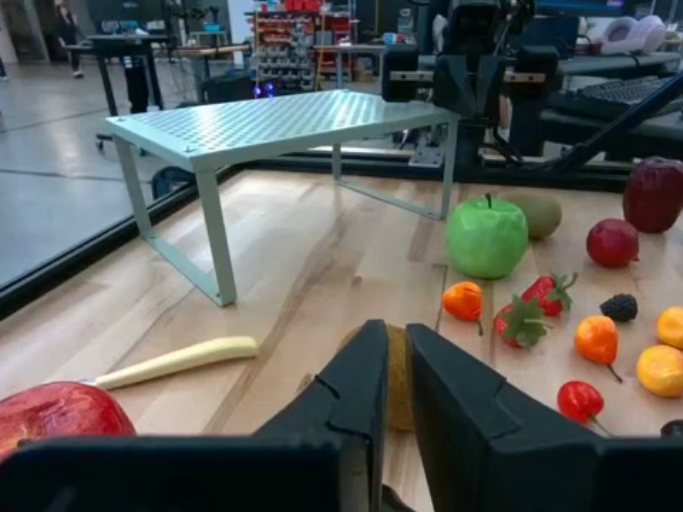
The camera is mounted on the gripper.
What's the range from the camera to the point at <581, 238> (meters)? 0.393
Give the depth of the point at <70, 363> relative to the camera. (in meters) 0.308
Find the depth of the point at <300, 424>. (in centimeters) 6.1
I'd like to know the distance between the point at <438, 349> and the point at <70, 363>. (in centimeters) 30.1
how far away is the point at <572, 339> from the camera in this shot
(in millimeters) 286
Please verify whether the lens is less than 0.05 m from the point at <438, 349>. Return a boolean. false
